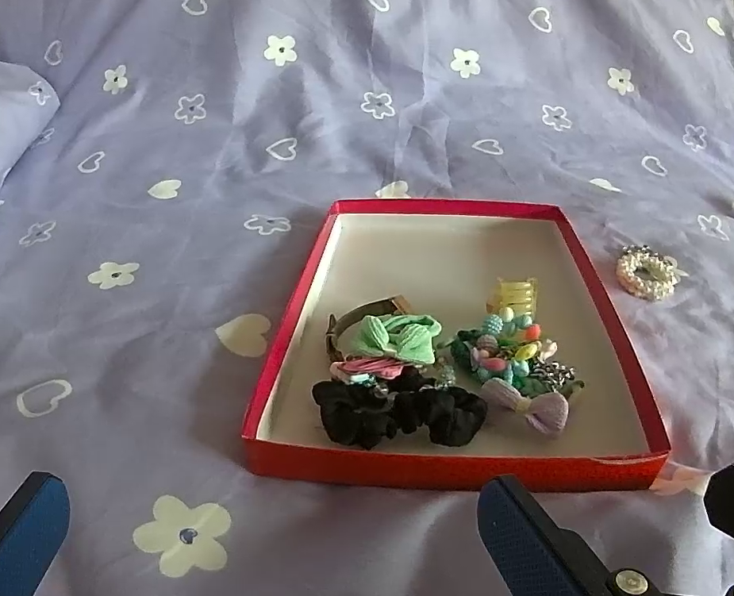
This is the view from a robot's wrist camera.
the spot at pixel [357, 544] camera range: 18 cm
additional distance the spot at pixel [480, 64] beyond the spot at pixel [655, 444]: 38 cm
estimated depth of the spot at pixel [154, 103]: 56 cm
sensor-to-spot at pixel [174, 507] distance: 19 cm
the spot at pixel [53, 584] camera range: 15 cm
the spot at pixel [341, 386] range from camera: 25 cm
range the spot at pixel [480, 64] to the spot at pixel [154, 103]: 43 cm
